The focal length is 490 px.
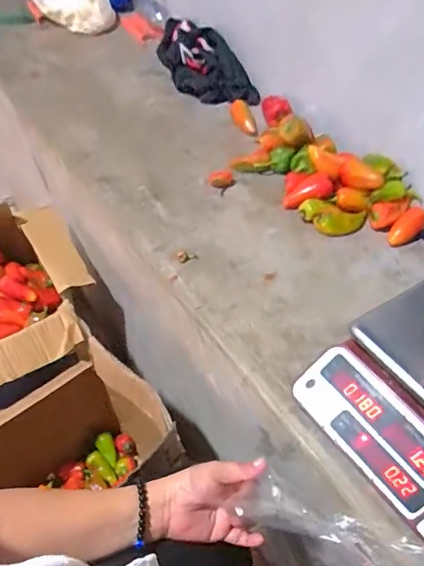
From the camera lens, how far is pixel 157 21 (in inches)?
52.23

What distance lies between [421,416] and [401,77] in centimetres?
64.0

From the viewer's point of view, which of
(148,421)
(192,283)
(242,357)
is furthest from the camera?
(148,421)

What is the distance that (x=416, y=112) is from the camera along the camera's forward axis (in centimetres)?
93.0

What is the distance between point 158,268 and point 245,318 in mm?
169

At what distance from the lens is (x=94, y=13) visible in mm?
1296

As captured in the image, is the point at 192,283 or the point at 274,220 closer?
the point at 192,283

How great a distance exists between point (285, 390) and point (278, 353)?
5.8cm

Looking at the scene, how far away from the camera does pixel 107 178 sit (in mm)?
952

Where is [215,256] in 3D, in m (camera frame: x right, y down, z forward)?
(0.005, -0.032, 0.810)

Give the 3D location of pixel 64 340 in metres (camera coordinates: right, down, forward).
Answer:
(-0.265, 0.111, 0.866)

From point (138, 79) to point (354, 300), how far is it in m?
0.742

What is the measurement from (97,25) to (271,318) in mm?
935

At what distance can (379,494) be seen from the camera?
1.704ft

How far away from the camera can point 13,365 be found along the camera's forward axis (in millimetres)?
835

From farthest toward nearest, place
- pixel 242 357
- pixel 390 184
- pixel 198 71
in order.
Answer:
pixel 198 71 → pixel 390 184 → pixel 242 357

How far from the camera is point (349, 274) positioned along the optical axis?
2.628ft

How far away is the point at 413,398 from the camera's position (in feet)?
1.733

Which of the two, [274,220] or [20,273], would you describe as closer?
[274,220]

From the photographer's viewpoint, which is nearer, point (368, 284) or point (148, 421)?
point (368, 284)

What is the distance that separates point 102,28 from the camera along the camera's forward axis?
4.346 ft

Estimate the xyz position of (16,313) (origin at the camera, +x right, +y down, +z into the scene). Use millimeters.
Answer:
(-373, 66, 934)

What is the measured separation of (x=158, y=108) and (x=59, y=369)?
0.572m
